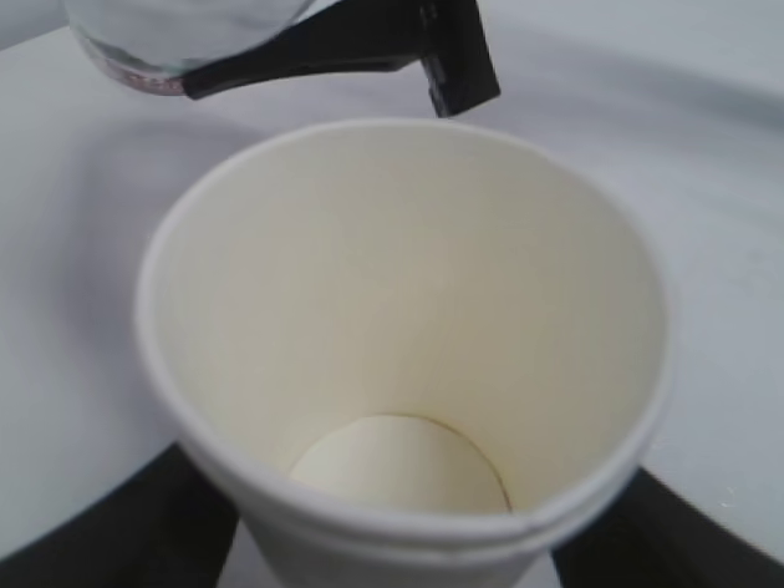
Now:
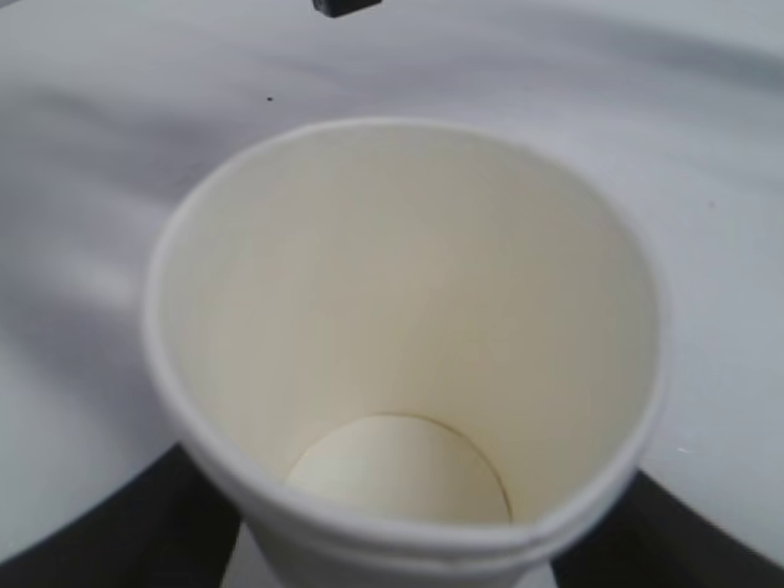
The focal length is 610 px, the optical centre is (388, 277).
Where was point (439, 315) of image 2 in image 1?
[491, 355]
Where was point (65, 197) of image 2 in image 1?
[118, 213]
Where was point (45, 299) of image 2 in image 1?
[95, 312]
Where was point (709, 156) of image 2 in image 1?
[753, 206]
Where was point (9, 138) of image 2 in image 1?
[67, 153]
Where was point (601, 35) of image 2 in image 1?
[644, 80]
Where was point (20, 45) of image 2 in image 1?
[80, 64]
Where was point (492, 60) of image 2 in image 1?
[535, 99]
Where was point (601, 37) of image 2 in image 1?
[644, 82]
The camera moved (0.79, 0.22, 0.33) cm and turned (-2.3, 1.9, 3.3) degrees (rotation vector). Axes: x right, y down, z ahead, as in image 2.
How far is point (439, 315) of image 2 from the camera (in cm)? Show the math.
Same point in image 1: (491, 355)
Lens distortion: small
With the camera's turn undone = (491, 355) rotated by (2.3, -1.9, -3.3) degrees = (474, 324)
Parallax in x = 474 - 439 = 35 px
Pixels from centre = 474 - 388 = 86 px
Depth = (focal length × move right - pixels from centre × move ahead) / parallax = (610 × 0.79 - 86 × 0.33) / 35 = (481.9 - 28.38) / 35 = 453.52 / 35 = 13.0 cm
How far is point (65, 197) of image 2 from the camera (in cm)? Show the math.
Same point in image 1: (118, 213)
Lens distortion: small
With the camera's turn undone = (118, 213) rotated by (2.3, -1.9, -3.3) degrees = (88, 204)
Parallax in x = 88 - 65 = 23 px
Pixels from centre = 88 - 388 = -300 px
Depth = (focal length × move right - pixels from centre × move ahead) / parallax = (610 × 0.79 - (-300) × 0.33) / 23 = (481.9 - (-99)) / 23 = 580.9 / 23 = 25.3 cm
